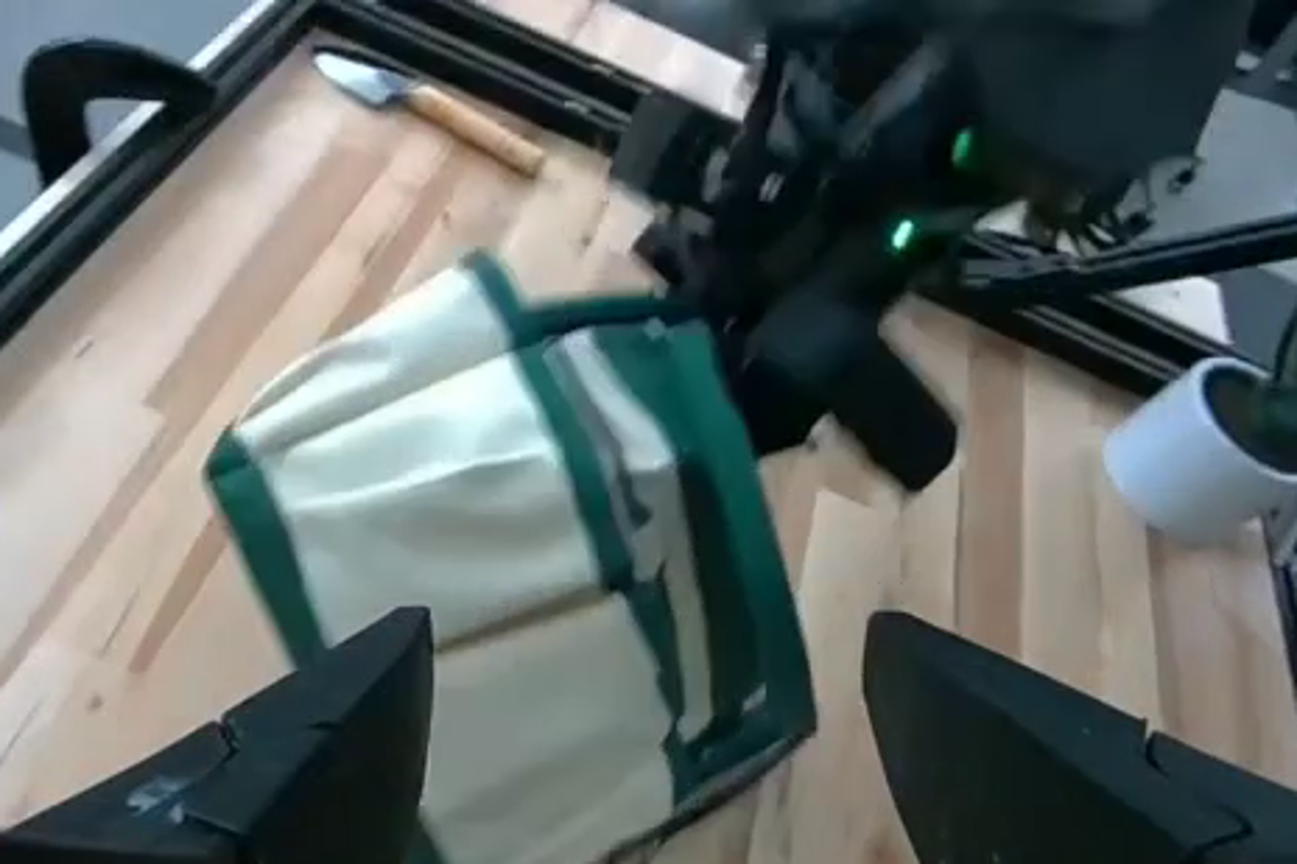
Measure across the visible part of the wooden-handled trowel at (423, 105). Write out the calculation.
True size: about 16.4 cm
Endpoints: (315, 56), (539, 158)
Size in pixels = sqrt((539 - 315)^2 + (158 - 56)^2) = 246 px
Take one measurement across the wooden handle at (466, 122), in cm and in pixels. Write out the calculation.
True size: about 9.6 cm
Endpoints: (413, 92), (539, 164)
Size in pixels = sqrt((539 - 413)^2 + (164 - 92)^2) = 145 px
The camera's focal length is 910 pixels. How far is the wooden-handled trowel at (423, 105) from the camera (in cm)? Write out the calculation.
Depth = focal length * true size / size in pixels = 910 * 16.4 / 246 = 60.7 cm
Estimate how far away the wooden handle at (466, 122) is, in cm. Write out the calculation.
Depth = focal length * true size / size in pixels = 910 * 9.6 / 145 = 60.2 cm
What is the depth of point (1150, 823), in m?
0.06
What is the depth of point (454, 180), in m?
0.57
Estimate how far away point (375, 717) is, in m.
0.08
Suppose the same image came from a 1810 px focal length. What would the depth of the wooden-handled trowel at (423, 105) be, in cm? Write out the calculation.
Depth = focal length * true size / size in pixels = 1810 * 16.4 / 246 = 120.7 cm
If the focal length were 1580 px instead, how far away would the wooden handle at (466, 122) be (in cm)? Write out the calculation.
Depth = focal length * true size / size in pixels = 1580 * 9.6 / 145 = 104.6 cm
